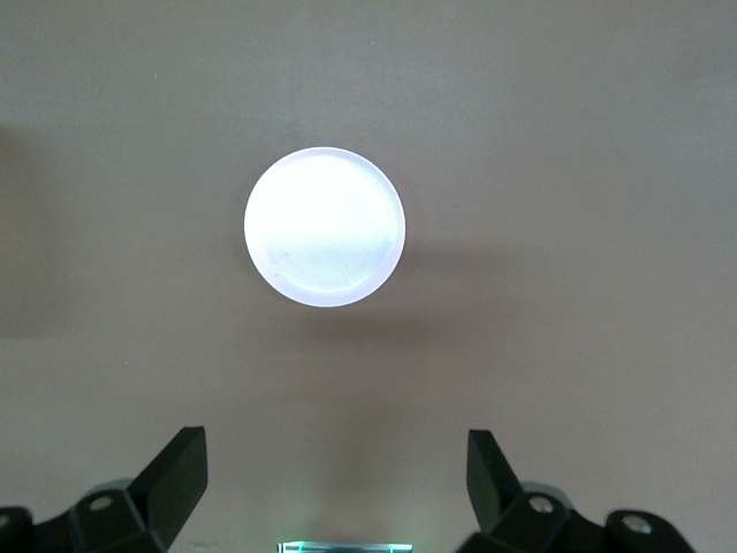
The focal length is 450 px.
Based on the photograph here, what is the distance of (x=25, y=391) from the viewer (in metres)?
0.579

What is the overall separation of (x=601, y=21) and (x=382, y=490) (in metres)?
0.636

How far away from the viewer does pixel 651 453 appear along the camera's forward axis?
60.8cm

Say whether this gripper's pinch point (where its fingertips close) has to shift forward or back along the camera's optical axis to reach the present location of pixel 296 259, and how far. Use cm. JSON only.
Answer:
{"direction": "forward", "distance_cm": 37.1}

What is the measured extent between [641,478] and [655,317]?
238mm

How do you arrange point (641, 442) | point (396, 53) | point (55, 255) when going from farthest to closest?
point (641, 442)
point (55, 255)
point (396, 53)

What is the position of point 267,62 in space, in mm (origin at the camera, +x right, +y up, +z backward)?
(-114, 237, -487)

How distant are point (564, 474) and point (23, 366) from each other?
28.99 inches

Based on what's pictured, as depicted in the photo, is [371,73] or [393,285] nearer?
[371,73]

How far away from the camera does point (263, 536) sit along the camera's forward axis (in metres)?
0.637

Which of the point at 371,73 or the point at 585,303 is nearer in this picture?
the point at 371,73

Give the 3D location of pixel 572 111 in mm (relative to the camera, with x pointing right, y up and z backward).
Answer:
(228, 189, -502)

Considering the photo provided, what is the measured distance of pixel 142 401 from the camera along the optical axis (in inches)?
22.98

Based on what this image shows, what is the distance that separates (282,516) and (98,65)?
2.021 ft

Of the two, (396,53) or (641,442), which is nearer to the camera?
(396,53)

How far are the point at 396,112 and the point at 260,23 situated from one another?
0.174 metres

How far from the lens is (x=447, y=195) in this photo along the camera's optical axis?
1.715 feet

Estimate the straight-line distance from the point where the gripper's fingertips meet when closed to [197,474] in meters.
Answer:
0.050

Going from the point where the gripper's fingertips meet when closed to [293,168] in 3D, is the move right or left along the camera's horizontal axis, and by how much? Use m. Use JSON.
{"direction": "left", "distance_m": 0.078}

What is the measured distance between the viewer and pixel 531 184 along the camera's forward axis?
1.708ft

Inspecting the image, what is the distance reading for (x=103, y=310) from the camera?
0.553m

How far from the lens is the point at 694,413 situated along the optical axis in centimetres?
59.3

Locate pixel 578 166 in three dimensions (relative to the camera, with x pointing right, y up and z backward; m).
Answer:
(0.241, 0.130, -0.516)

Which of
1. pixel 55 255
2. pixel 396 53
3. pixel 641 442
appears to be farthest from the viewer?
pixel 641 442

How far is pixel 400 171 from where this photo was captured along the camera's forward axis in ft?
1.692

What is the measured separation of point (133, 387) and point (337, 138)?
1.358 feet

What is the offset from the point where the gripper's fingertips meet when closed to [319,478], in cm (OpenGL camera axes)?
(-6.1, -21.7, -45.0)
